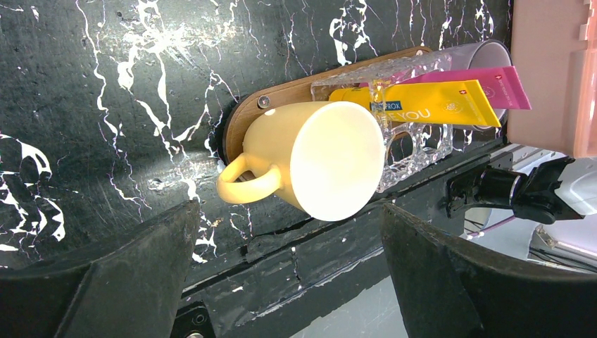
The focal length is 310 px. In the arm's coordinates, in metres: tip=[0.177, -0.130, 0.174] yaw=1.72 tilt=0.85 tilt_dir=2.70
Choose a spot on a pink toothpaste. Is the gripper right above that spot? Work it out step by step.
Pink toothpaste: pixel (498, 79)
Where the gripper would land: (253, 190)
Offset right in the picture ~ 0.160 m
Offset up in the picture ~ 0.068 m
Picture right, in the arm's axes = (cos(yaw), sin(yaw)) = (cos(1.72), sin(1.72)) = (-0.149, 0.989)
Picture up, in the arm's axes = (-sin(yaw), cos(yaw)) = (-0.989, -0.149)
Move = offset right * picture right + offset up * picture up = 0.160 * (-0.149, 0.989) + 0.068 * (-0.989, -0.149) = (-0.091, 0.148) m
New position = tip + move = (0.177, -0.130) + (-0.091, 0.148) = (0.086, 0.018) m
Length of the move = sqrt((-0.091)**2 + 0.148**2) = 0.174 m
Lined up (within 0.02 m)? 0.174 >= 0.02, so no
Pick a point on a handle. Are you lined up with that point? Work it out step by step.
Handle: pixel (239, 193)
Where the gripper would land: (253, 190)
Offset right in the picture ~ -0.008 m
Offset up in the picture ~ -0.002 m
Picture right, in the arm's axes = (cos(yaw), sin(yaw)) = (cos(1.72), sin(1.72)) = (-0.149, 0.989)
Picture up, in the arm's axes = (-sin(yaw), cos(yaw)) = (-0.989, -0.149)
Move = offset right * picture right + offset up * picture up = -0.008 * (-0.149, 0.989) + (-0.002) * (-0.989, -0.149) = (0.003, -0.008) m
New position = tip + move = (0.177, -0.130) + (0.003, -0.008) = (0.180, -0.138) m
Length of the move = sqrt(0.003**2 + (-0.008)**2) = 0.009 m
Lined up (within 0.02 m)? 0.009 < 0.02, so yes
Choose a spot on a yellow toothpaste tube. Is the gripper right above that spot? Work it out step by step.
Yellow toothpaste tube: pixel (429, 102)
Where the gripper would land: (253, 190)
Offset right in the picture ~ 0.120 m
Offset up in the picture ~ 0.053 m
Picture right, in the arm's axes = (cos(yaw), sin(yaw)) = (cos(1.72), sin(1.72)) = (-0.149, 0.989)
Picture up, in the arm's axes = (-sin(yaw), cos(yaw)) = (-0.989, -0.149)
Move = offset right * picture right + offset up * picture up = 0.120 * (-0.149, 0.989) + 0.053 * (-0.989, -0.149) = (-0.070, 0.111) m
New position = tip + move = (0.177, -0.130) + (-0.070, 0.111) = (0.107, -0.019) m
Length of the move = sqrt((-0.070)**2 + 0.111**2) = 0.131 m
Lined up (within 0.02 m)? 0.131 >= 0.02, so no
